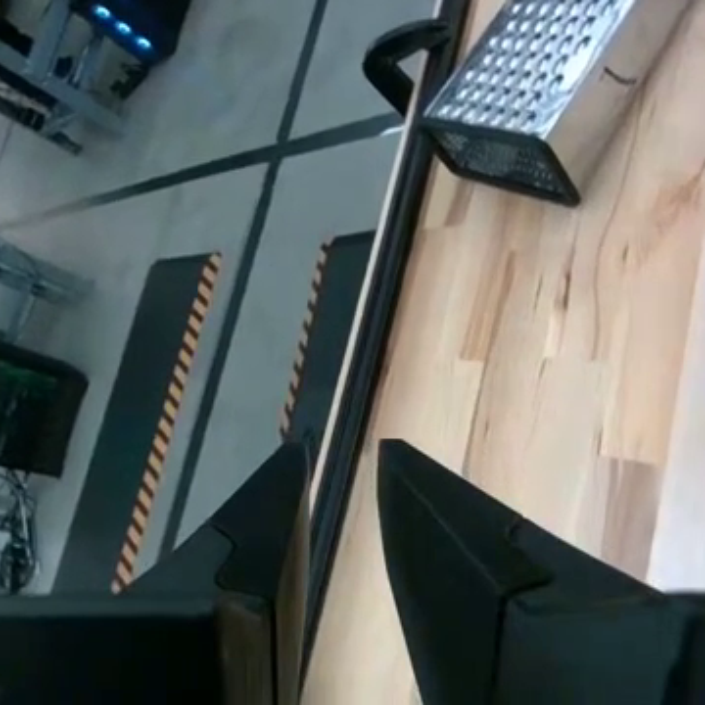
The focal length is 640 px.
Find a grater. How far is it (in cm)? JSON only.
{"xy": [525, 110], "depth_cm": 43.4}
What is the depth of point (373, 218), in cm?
186.9
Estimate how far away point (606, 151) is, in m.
0.462
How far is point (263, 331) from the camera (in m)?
2.085
